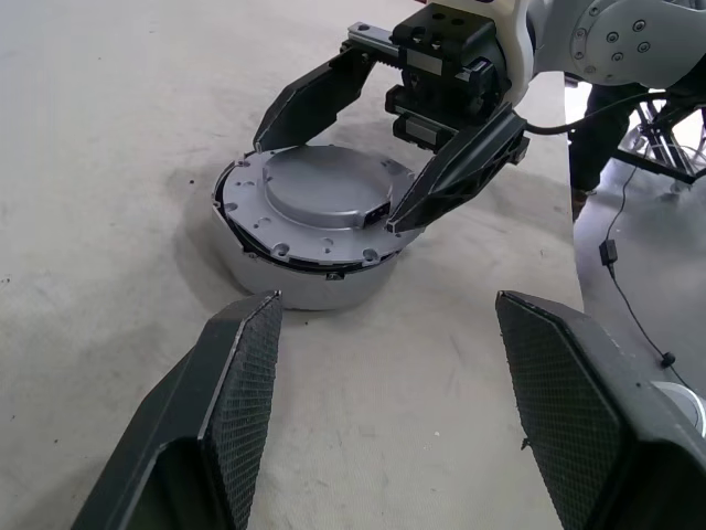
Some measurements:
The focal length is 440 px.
[request] Tell me the distance between the camera and the spot at pixel <583, 358>. Answer in mm.
[reply] 68mm
[request] Let me know the depth of the spot at pixel <367, 428>. Answer in mm.
[reply] 153mm
[request] What is the depth separation between the spot at pixel <35, 451> and the spot at pixel <372, 181>, the farther of the two in mm?
[reply] 70mm
[request] 59mm: is the spot at pixel <12, 417> farther than that from the camera? Answer yes or no.
[reply] yes
[request] I'd like to know the distance between the spot at pixel <35, 451> and the spot at pixel <12, 417>. Answer in mm.
[reply] 14mm
[request] What distance separates the spot at pixel <186, 157> from the camera in mm?
[reply] 227mm
[request] Along the viewing direction, how far away is the spot at pixel <95, 118> in mm?
[reply] 231mm
